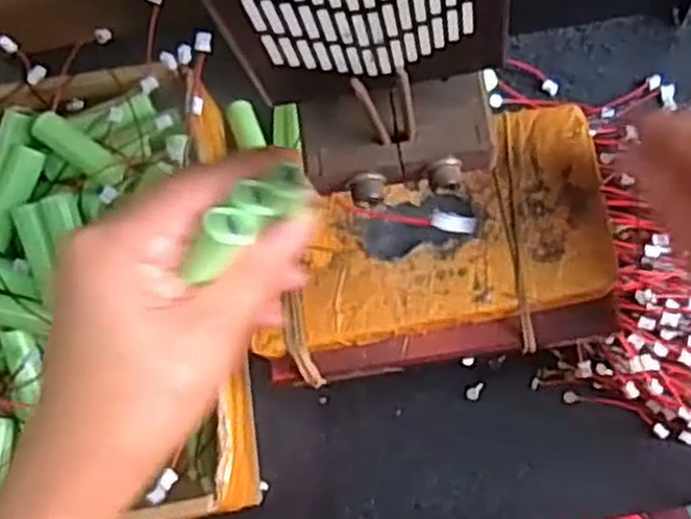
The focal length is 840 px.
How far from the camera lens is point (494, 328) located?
33.9 cm

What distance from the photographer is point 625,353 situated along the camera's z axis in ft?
1.242

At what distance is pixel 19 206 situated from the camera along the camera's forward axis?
389 millimetres

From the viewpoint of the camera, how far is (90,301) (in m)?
0.262

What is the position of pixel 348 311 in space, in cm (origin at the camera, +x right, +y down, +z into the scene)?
(0.3, 2.0, 33.0)

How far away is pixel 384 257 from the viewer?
333 millimetres

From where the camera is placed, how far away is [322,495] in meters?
0.413

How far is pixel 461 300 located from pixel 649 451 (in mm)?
143

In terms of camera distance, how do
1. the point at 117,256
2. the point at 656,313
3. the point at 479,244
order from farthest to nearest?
the point at 656,313
the point at 479,244
the point at 117,256

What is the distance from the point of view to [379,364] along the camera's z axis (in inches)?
13.56

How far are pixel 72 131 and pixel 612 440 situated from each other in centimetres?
29.0

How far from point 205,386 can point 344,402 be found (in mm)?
151

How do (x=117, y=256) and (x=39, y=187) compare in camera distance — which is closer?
(x=117, y=256)

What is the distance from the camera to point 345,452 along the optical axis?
0.415m

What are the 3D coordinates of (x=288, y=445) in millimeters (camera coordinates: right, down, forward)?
(-27, 92, 420)

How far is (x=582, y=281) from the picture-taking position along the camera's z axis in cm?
32.0

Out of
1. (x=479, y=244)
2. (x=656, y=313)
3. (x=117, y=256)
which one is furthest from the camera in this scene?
(x=656, y=313)

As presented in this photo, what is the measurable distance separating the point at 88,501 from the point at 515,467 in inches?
8.29

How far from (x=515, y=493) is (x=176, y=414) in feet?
0.638

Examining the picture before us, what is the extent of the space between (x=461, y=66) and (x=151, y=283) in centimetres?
11.8

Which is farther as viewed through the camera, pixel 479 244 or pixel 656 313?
pixel 656 313

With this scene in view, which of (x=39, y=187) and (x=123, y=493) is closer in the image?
(x=123, y=493)

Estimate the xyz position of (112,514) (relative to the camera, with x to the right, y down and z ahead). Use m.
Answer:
(-0.072, 0.080, 0.274)
